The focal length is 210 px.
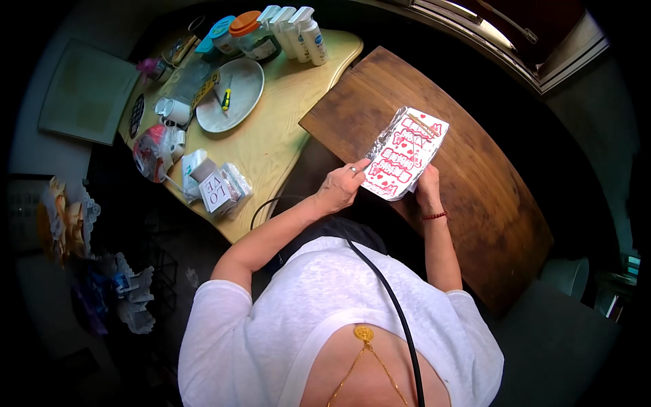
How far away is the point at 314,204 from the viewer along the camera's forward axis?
40.8 cm

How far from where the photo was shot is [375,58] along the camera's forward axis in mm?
473

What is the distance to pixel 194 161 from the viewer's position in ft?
2.031

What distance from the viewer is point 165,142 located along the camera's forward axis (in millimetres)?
612

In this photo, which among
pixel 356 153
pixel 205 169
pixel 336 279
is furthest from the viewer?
pixel 205 169

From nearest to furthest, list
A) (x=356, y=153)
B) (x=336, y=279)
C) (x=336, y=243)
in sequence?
(x=336, y=279) → (x=336, y=243) → (x=356, y=153)

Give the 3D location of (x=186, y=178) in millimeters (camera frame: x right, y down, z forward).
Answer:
(-505, -83, 621)

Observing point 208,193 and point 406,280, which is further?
point 208,193

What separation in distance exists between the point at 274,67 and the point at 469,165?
28.18 inches

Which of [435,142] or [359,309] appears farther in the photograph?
[435,142]

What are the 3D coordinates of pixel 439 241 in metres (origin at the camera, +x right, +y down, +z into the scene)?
(0.224, 0.080, 0.372)

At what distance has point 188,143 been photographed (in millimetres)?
705

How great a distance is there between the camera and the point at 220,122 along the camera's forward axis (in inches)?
25.94

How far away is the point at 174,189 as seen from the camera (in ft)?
2.322

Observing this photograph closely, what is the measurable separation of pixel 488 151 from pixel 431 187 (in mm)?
248

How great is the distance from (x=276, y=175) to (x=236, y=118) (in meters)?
0.269

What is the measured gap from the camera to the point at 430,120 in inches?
16.89

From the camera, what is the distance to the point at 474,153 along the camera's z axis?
1.434 ft

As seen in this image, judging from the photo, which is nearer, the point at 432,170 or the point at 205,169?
the point at 432,170

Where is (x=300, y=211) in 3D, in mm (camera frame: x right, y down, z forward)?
(-51, 20, 402)

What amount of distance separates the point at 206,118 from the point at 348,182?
0.640 m

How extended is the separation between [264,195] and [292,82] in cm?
39.7

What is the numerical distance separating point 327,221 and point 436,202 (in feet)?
0.749
